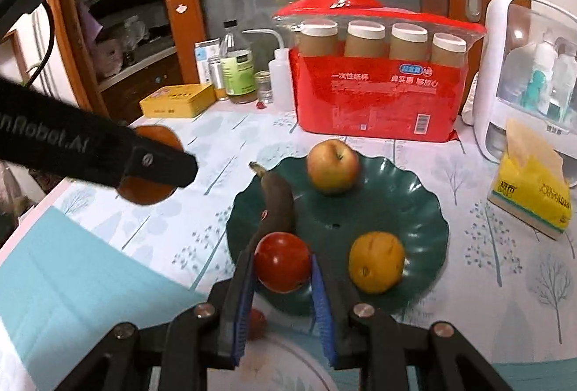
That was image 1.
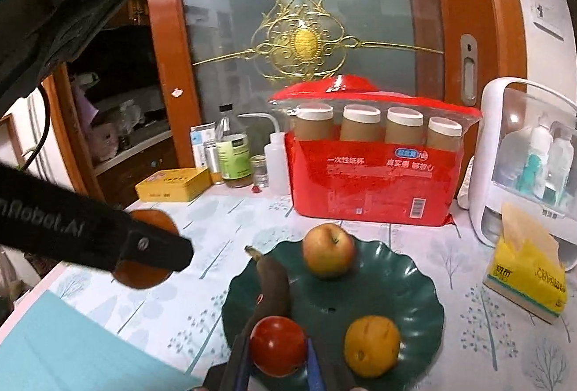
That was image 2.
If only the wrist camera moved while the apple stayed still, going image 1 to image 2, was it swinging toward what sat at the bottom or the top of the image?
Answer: the top
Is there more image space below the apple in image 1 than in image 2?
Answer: yes
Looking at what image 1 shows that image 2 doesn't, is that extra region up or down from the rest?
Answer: down
